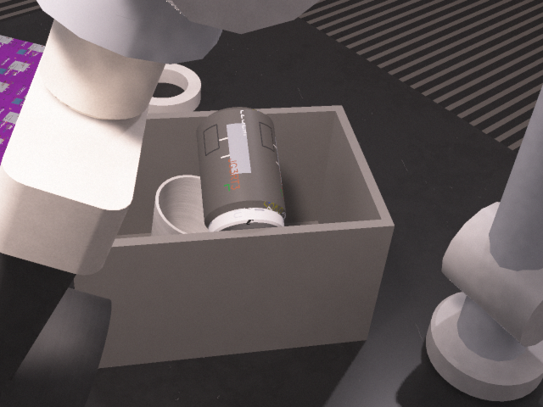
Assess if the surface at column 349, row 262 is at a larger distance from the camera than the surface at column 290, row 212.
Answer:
No
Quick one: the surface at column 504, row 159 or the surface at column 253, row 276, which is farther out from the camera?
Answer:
The surface at column 504, row 159
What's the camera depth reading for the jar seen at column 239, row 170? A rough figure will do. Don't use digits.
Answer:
Seventy-nine centimetres
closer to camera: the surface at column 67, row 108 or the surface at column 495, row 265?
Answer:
The surface at column 67, row 108
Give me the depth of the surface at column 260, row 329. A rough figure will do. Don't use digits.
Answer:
Eighty-six centimetres
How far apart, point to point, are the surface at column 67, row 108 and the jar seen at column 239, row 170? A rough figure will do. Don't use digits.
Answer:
Forty-six centimetres
